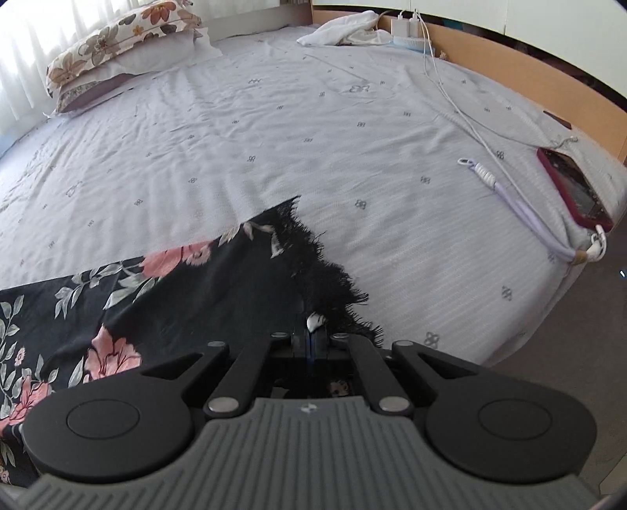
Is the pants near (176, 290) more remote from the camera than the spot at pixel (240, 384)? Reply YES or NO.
YES
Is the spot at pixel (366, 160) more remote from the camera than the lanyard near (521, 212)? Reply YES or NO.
YES
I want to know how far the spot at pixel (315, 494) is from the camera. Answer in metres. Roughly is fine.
Around 0.03 metres.
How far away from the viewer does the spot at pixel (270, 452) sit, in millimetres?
Its depth is about 43 millimetres.
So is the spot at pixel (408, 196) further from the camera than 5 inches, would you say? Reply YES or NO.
YES
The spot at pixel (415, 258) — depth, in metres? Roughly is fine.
Depth: 0.24 metres.
